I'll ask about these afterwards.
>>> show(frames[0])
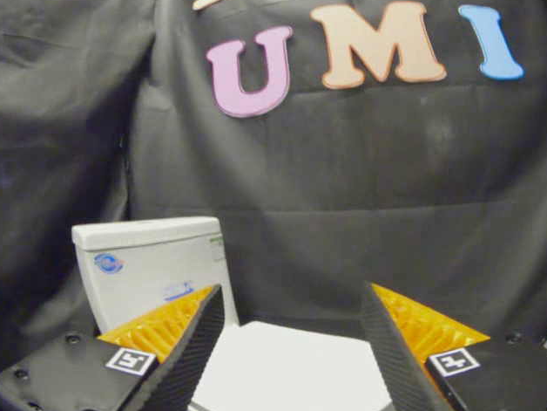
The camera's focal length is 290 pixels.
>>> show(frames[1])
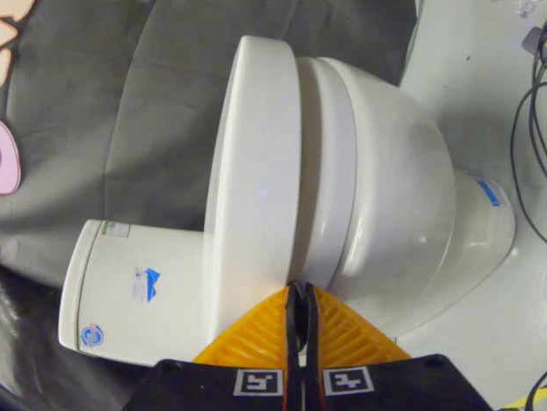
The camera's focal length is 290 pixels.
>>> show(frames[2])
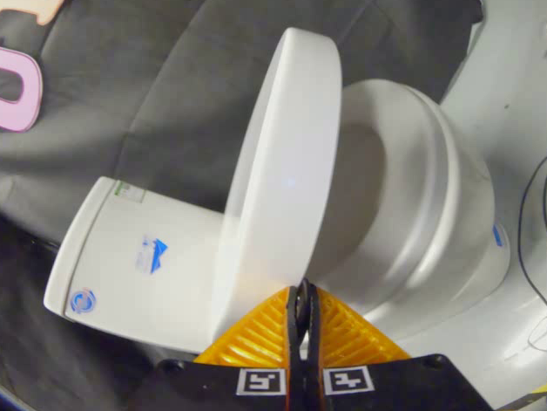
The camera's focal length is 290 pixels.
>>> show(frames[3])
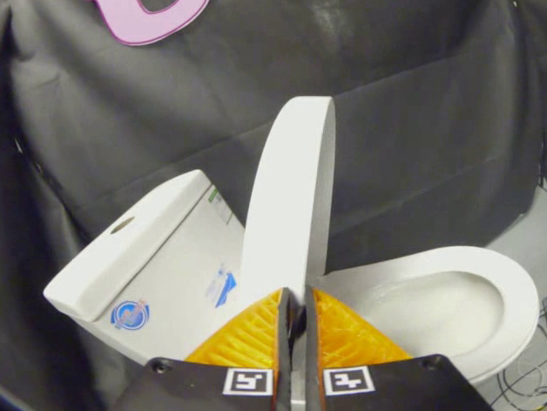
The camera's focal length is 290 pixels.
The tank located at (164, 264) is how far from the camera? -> 12.7 inches
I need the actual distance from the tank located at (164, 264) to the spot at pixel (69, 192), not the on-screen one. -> 20.5 inches
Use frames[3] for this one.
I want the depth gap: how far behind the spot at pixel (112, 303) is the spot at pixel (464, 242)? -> 21.9 inches
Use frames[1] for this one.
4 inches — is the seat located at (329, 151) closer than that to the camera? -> no
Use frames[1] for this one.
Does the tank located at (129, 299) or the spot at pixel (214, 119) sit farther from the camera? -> the spot at pixel (214, 119)
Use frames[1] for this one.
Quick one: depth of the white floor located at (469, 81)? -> 15.1 inches
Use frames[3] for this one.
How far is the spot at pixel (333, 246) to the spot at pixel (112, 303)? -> 24.5 inches
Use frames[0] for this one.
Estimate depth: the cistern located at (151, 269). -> 19.9 inches
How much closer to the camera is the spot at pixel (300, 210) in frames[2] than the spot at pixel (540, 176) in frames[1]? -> 5.2 inches
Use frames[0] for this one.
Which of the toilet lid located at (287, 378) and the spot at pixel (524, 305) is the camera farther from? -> the spot at pixel (524, 305)
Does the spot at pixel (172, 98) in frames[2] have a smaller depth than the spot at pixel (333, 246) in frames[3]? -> yes
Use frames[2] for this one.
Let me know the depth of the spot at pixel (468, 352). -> 13.0 inches
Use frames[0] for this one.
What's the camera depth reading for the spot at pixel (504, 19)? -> 17.5 inches
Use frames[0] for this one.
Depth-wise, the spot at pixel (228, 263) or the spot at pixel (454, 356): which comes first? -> the spot at pixel (454, 356)
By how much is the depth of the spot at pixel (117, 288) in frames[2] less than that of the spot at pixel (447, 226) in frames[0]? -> 10.0 inches
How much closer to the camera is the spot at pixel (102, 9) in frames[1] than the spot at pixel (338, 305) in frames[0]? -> 13.6 inches
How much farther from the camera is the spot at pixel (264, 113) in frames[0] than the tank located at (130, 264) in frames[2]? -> 13.6 inches
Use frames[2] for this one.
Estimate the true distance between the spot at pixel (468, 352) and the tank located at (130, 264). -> 23.0 inches
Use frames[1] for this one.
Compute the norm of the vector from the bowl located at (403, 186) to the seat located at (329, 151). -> 1.9 inches
